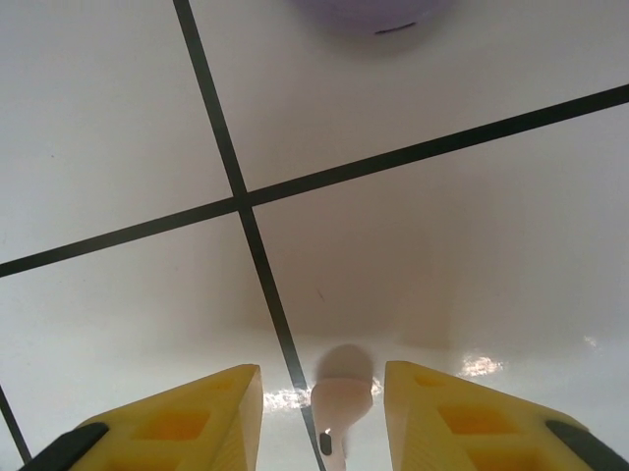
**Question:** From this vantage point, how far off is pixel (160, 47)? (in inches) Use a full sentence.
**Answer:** The distance from the camera to pixel (160, 47) is 3.9in.

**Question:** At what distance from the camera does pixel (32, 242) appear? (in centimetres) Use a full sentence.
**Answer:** The estimated depth of pixel (32, 242) from the camera is 11.4cm.

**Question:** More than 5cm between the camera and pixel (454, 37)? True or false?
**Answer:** true

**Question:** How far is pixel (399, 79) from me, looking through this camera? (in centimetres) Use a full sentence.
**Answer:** The estimated depth of pixel (399, 79) from the camera is 9.3cm.

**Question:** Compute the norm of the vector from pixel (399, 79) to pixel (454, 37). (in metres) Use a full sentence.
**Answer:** The direct distance between pixel (399, 79) and pixel (454, 37) works out to 0.015m.

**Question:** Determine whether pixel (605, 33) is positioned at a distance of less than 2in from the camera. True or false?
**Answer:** false

